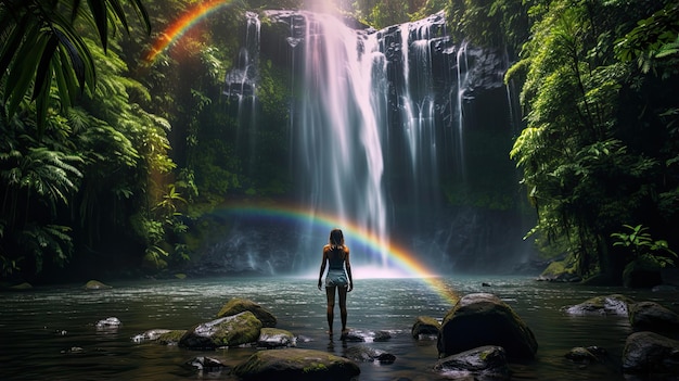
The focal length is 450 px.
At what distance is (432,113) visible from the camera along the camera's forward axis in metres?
37.4

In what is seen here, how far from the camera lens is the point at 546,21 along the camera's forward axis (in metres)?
20.1

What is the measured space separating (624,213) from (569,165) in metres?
2.60

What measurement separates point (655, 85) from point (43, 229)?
25291 mm

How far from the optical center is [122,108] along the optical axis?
21.8 meters

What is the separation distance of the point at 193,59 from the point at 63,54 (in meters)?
32.4

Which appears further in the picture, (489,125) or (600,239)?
(489,125)

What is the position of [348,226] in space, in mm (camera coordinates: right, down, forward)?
(770, 2989, 37688)

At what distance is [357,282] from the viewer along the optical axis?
24.6 metres

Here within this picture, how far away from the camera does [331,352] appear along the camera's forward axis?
6.55m

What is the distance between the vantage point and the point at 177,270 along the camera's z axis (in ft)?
101

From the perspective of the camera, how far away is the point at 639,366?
5.22 metres

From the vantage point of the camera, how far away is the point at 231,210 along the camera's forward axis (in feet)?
121

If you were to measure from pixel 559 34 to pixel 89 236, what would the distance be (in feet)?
76.1

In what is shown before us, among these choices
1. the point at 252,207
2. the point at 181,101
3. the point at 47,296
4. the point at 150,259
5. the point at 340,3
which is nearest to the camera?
the point at 47,296

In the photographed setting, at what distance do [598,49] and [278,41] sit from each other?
26832mm

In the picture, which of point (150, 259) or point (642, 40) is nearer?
point (642, 40)

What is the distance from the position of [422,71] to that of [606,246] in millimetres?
22732

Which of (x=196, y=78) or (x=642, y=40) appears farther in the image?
(x=196, y=78)

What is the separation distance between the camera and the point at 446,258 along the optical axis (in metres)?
37.7

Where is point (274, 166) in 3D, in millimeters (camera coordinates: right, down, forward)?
(-5555, -2054, 38844)

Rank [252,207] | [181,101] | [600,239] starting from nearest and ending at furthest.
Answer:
1. [600,239]
2. [181,101]
3. [252,207]

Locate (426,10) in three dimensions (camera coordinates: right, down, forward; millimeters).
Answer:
(9318, -19214, 48156)
